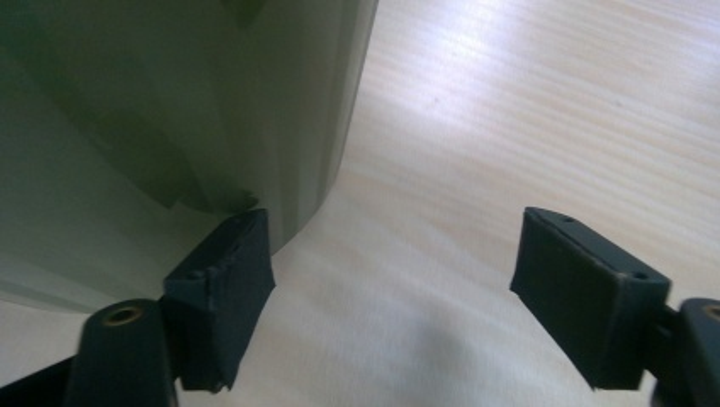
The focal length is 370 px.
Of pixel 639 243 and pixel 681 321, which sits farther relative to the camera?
pixel 639 243

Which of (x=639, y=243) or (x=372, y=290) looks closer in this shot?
(x=372, y=290)

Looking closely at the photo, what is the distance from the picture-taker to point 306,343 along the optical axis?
124 mm

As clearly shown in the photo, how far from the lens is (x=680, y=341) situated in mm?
61

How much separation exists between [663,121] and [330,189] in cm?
18.5

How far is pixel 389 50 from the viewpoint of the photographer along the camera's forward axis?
204 mm

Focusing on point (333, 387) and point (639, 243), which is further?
point (639, 243)

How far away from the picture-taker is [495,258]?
5.76 inches

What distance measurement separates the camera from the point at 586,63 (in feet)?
0.708

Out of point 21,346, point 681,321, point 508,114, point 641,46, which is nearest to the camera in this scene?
point 681,321

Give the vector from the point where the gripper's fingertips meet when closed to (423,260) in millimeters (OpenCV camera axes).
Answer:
(16, 15, 31)

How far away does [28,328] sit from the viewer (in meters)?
0.118

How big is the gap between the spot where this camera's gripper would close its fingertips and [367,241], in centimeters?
3.4

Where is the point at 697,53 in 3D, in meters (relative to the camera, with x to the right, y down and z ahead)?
(0.213, -0.095, 0.231)

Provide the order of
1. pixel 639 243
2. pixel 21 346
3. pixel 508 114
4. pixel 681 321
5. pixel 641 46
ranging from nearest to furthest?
pixel 681 321 → pixel 21 346 → pixel 639 243 → pixel 508 114 → pixel 641 46

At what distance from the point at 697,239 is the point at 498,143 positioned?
0.094m

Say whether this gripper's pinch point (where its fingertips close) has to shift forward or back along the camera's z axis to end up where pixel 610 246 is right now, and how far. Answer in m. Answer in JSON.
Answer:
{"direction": "back", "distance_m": 0.037}

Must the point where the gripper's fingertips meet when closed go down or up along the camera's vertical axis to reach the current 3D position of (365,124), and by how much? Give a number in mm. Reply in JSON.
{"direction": "up", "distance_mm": 44}

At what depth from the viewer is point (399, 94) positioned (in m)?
0.187

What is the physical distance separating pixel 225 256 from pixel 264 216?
0.078ft

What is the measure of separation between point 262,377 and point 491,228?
0.339ft

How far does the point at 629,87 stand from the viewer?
0.683 ft

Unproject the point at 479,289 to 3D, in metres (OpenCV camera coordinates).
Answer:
(0.045, 0.032, 0.139)

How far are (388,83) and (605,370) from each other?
0.156 metres

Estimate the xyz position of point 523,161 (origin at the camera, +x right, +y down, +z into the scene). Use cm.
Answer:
(7.7, -2.0, 17.3)

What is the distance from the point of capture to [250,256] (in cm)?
7.9

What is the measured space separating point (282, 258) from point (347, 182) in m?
0.043
